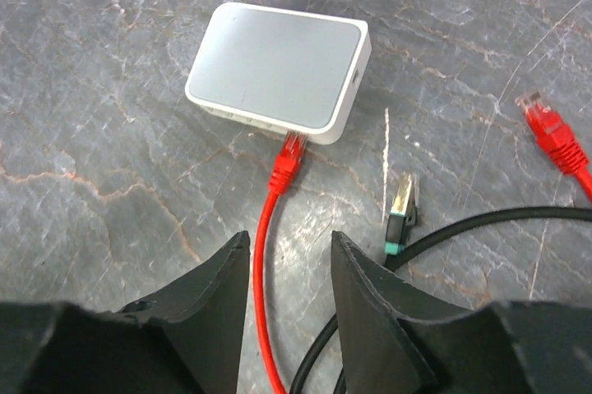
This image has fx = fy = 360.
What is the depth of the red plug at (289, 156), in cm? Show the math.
Physical size ≈ 3.8 cm
Endpoints: (275, 194), (299, 133)
Size in the image = √((299 − 275)² + (194 − 133)²) = 66 px
Distance = focal length × physical size ÷ size in the image = 360 × 3.8 ÷ 66 = 20.7 cm
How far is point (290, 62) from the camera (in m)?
0.206
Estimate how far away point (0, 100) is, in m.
0.318
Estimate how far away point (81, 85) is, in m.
0.289
